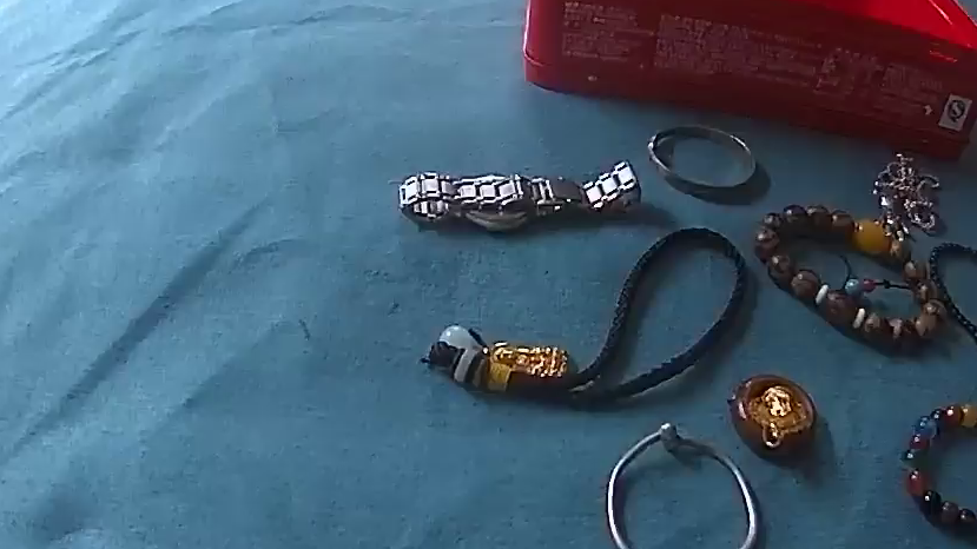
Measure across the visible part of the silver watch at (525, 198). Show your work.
Physical span ≈ 9.3 cm
Edges: (399, 206), (641, 192)
Span in the image = √((641 − 399)² + (206 − 192)²) = 242 px
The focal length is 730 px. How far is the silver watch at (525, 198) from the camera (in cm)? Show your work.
Depth = focal length × physical span ÷ span in the image = 730 × 9.3 ÷ 242 = 28.1 cm
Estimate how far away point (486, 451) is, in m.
0.211
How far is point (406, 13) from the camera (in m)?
0.384
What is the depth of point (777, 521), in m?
0.194
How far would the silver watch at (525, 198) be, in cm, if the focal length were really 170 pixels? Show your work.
Depth = focal length × physical span ÷ span in the image = 170 × 9.3 ÷ 242 = 6.5 cm
